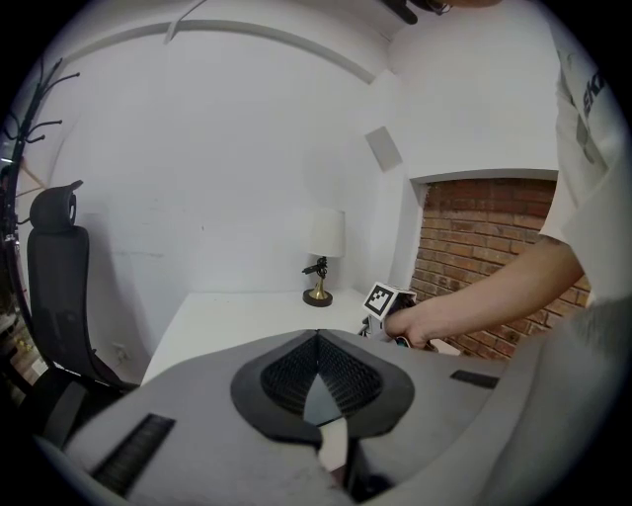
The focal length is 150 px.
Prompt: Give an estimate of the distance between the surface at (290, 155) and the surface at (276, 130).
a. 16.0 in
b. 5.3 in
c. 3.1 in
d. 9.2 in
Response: b

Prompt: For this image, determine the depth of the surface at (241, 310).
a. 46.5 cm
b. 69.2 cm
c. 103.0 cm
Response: a

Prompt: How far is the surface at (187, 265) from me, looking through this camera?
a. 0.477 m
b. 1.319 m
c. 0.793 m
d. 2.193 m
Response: a

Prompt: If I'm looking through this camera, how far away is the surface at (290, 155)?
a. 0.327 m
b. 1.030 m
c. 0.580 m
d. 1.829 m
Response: c

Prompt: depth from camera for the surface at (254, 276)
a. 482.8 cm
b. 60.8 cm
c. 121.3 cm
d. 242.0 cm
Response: b

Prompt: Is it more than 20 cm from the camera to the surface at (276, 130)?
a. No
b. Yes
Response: b

